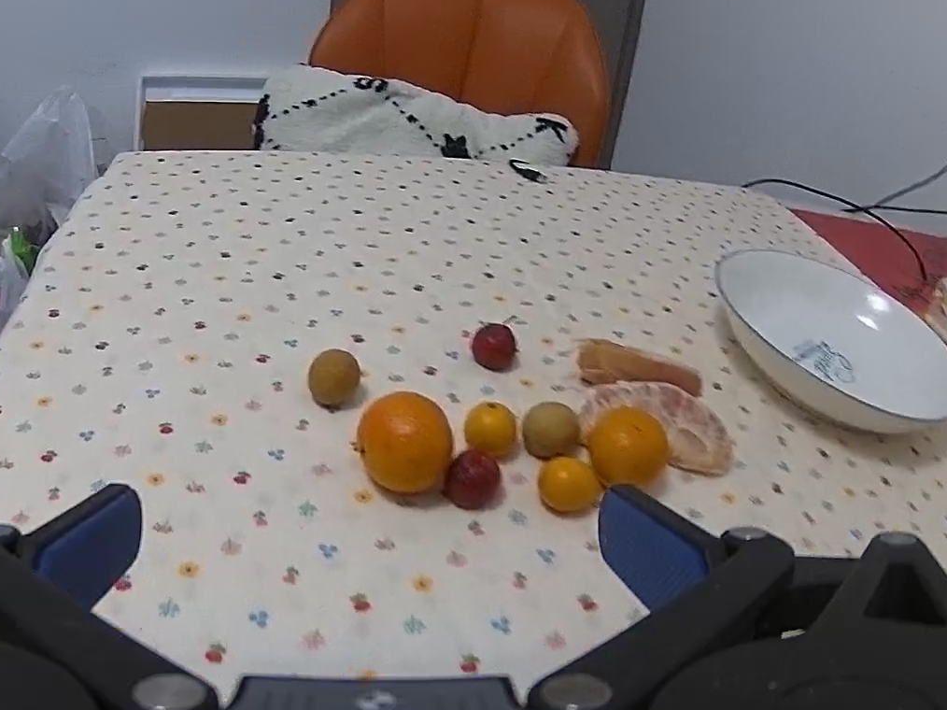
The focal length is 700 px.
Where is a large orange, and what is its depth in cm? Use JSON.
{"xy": [406, 440], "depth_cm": 27.9}
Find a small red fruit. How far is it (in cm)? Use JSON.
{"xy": [473, 477], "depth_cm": 28.6}
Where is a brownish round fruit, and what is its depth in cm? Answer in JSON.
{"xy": [548, 431], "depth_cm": 31.4}
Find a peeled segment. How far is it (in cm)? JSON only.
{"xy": [638, 364], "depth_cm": 34.8}
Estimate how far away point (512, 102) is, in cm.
106.5
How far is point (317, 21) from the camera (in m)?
1.707
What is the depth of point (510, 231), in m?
0.541
